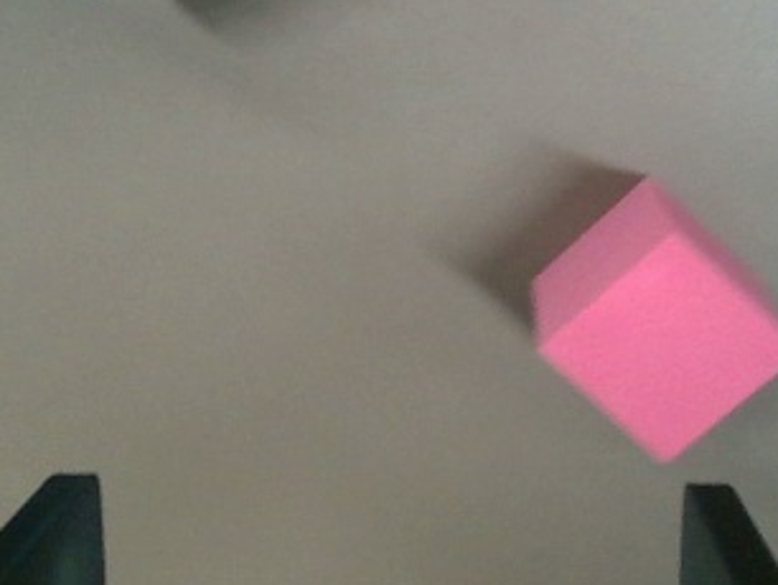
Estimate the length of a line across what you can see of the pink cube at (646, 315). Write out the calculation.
Physical size ≈ 7.9 cm
Opposite edges: (578, 239), (731, 409)
Size in the image = √((731 − 578)² + (409 − 239)²) = 229 px
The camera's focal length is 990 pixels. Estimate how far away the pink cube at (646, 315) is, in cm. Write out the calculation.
Distance from the camera = focal length × physical size / size in the image = 990 × 7.9 / 229 = 34.2 cm
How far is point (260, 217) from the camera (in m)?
0.372
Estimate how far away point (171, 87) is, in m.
0.359
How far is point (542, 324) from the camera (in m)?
0.330
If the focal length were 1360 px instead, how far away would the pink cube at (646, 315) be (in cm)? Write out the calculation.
Distance from the camera = focal length × physical size / size in the image = 1360 × 7.9 / 229 = 46.9 cm
